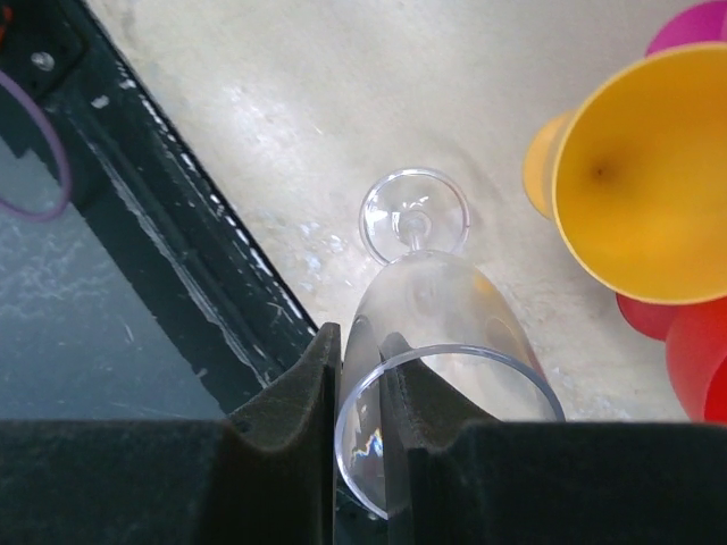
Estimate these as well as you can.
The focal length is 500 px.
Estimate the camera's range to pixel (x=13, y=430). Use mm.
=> The depth is 33 mm.
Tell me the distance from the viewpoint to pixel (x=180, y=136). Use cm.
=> That's 38.3 cm.
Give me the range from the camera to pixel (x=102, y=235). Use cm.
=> It's roughly 40.8 cm from the lens.
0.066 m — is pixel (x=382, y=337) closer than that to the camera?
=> No
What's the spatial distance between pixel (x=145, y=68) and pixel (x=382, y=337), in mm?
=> About 352 mm.
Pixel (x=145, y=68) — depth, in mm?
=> It's roughly 376 mm from the lens.
